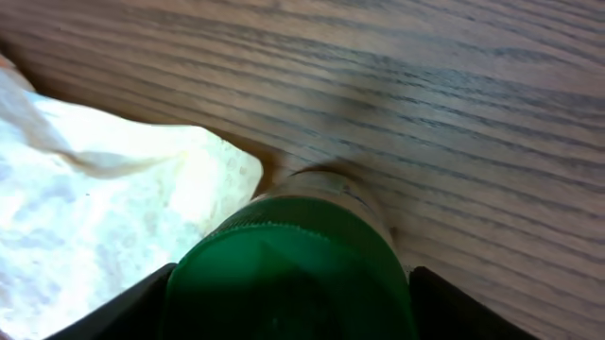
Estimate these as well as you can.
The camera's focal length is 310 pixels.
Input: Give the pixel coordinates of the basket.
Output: I can't see the basket here.
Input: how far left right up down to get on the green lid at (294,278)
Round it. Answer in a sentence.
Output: For the TCP to aim directly at the green lid at (294,278), the required in-plane correction is 0 centimetres left and 2 centimetres up.
